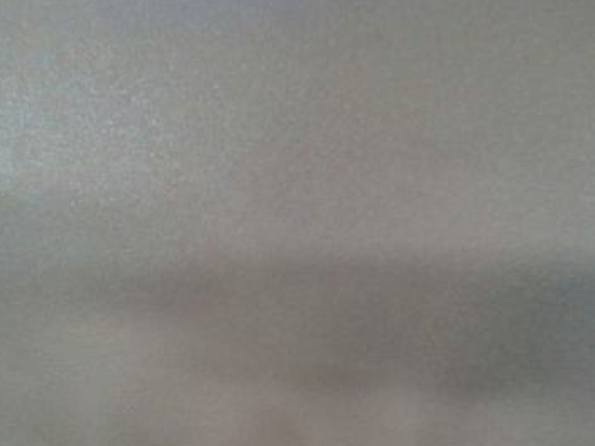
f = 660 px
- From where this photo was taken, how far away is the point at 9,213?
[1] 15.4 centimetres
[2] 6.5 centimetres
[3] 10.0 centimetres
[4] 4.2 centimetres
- [1] 15.4 centimetres
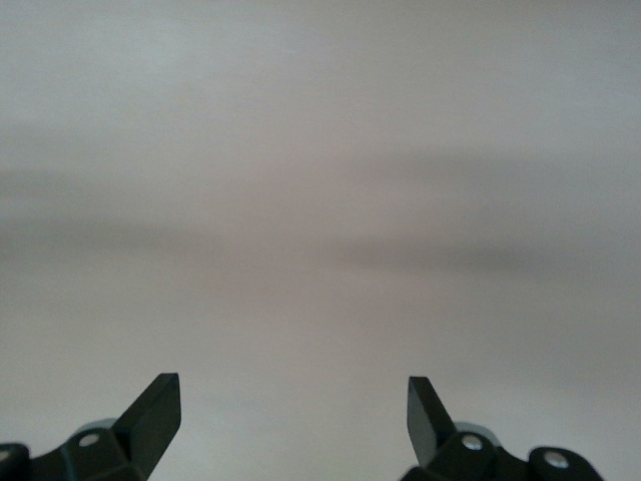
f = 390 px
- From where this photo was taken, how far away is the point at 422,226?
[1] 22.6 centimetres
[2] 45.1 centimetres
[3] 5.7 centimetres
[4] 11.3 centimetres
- [2] 45.1 centimetres
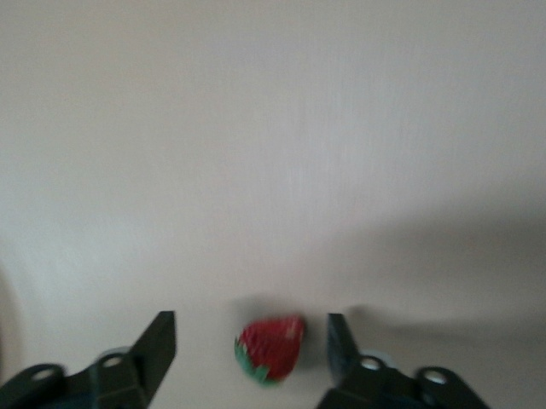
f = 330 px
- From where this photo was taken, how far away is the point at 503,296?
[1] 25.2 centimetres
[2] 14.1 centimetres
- [2] 14.1 centimetres
